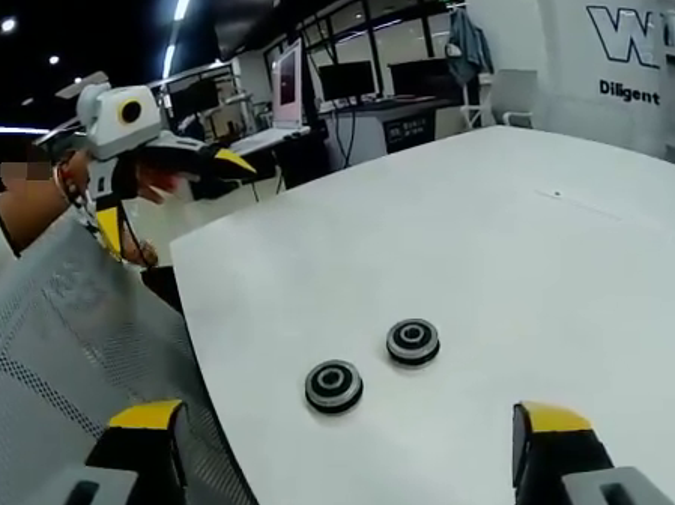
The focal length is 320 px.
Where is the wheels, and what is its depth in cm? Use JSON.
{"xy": [334, 387], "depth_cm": 21.6}
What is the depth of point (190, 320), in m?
0.351
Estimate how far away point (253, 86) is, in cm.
471.6
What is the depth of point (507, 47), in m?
1.728
